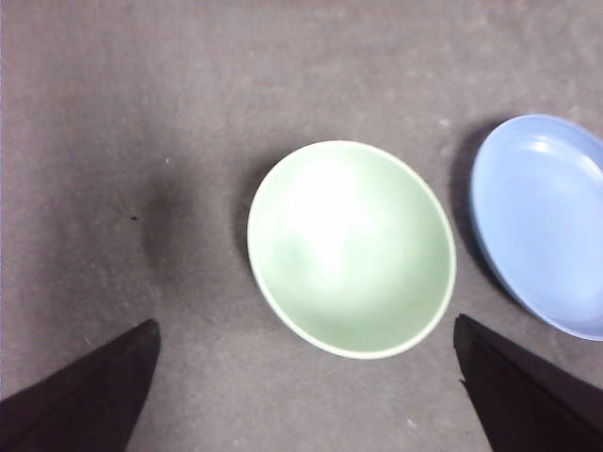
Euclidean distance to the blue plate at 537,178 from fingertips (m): 0.35
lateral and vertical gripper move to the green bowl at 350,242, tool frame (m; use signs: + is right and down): [0.03, 0.05]
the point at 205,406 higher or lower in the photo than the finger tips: lower
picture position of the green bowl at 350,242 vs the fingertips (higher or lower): higher
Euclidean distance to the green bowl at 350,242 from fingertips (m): 0.19
